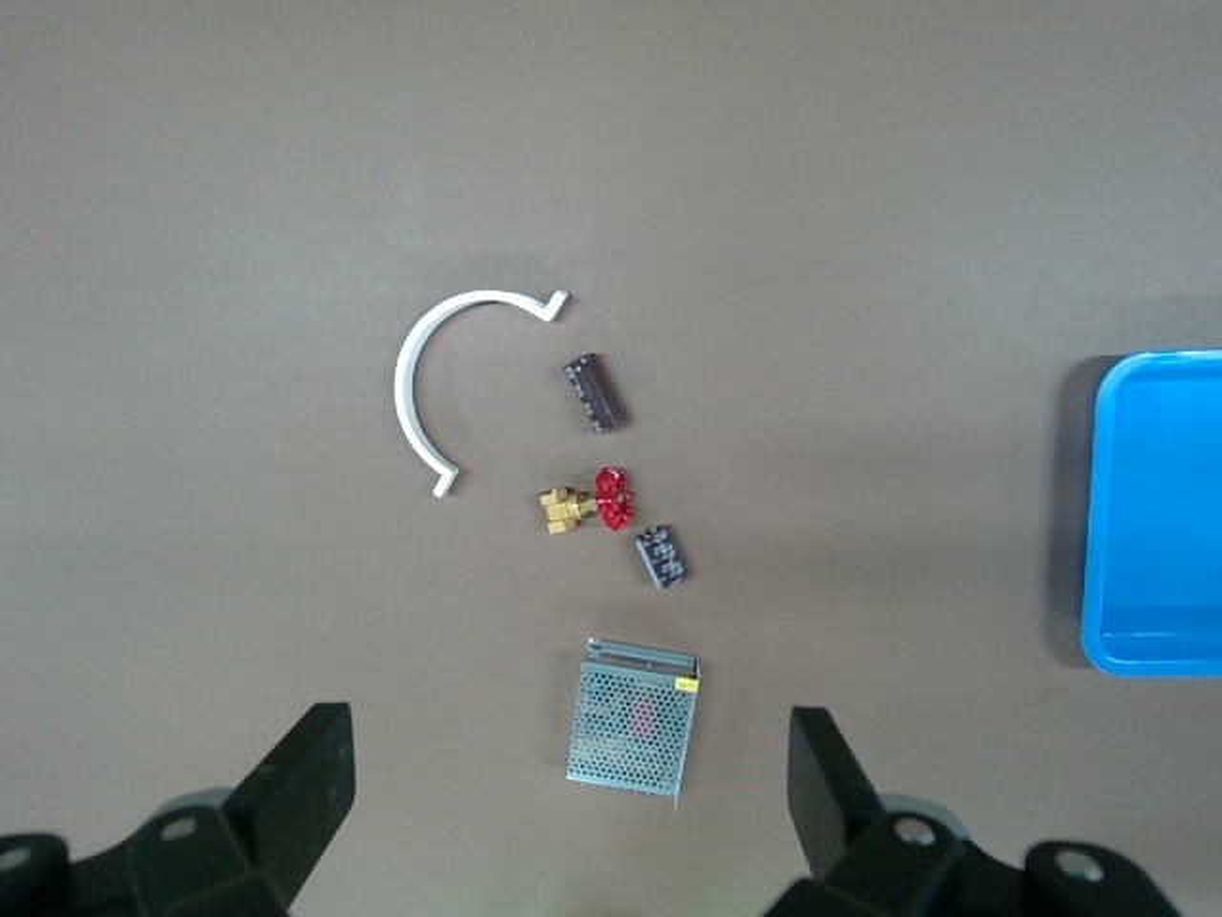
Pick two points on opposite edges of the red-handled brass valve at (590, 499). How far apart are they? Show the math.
Actual size ≈ 7.6 cm
Opposite edges: (541, 501), (630, 498)
Size in pixels = √((630 − 541)² + (501 − 498)²) = 89 px
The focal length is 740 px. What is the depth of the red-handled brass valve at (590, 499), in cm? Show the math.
Depth = focal length × actual size / size in pixels = 740 × 7.6 / 89 = 63.2 cm
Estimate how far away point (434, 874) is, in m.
0.700
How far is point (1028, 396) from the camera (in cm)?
60.3
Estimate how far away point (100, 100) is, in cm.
61.2
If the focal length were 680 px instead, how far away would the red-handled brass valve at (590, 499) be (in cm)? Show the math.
Depth = focal length × actual size / size in pixels = 680 × 7.6 / 89 = 58.1 cm
